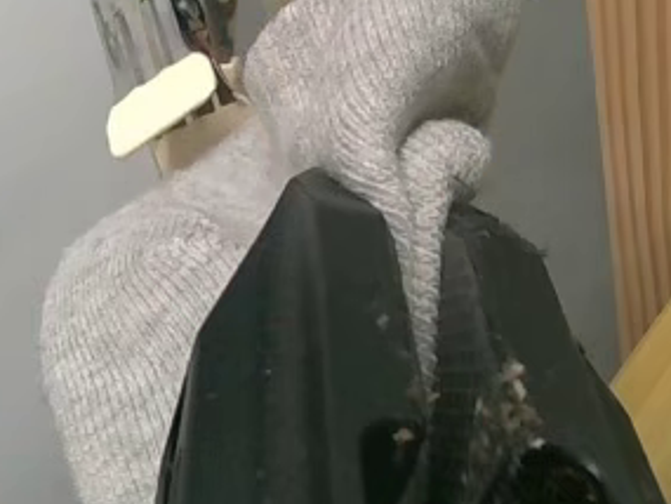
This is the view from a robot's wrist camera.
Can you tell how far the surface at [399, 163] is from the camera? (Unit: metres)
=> 0.085 m.
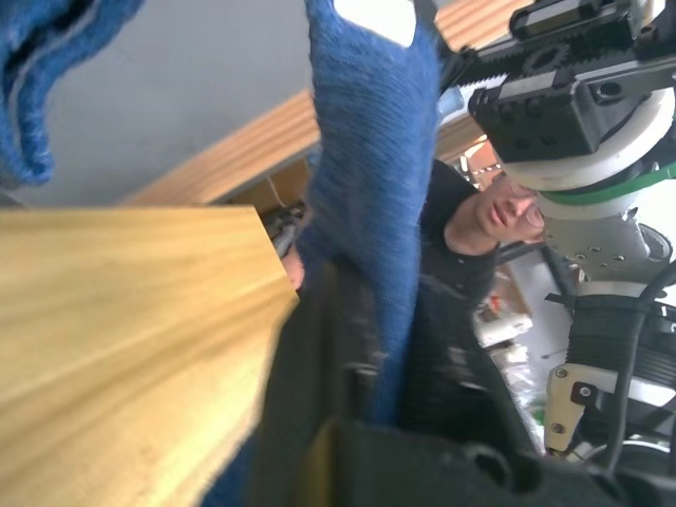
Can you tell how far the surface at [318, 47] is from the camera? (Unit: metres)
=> 0.075 m.
